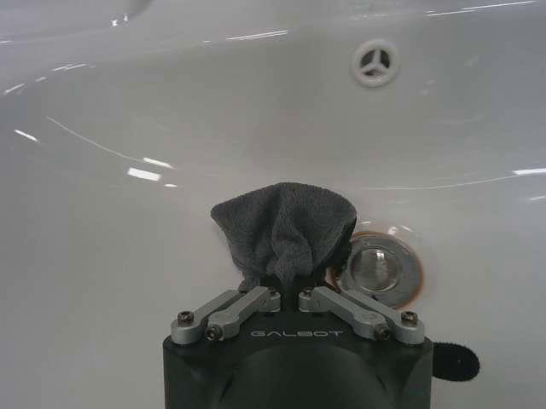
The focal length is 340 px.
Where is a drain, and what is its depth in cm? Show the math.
Pixel: (376, 61)
Opposite edges: (351, 63), (398, 63)
Size in the image = 398 − 351 = 47 px
True size ≈ 2.8 cm
Distance = focal length × true size ÷ size in the image = 340 × 2.8 ÷ 47 = 20.3 cm
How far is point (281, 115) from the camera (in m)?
0.23
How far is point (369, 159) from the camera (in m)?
0.24
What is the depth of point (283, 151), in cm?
24.6
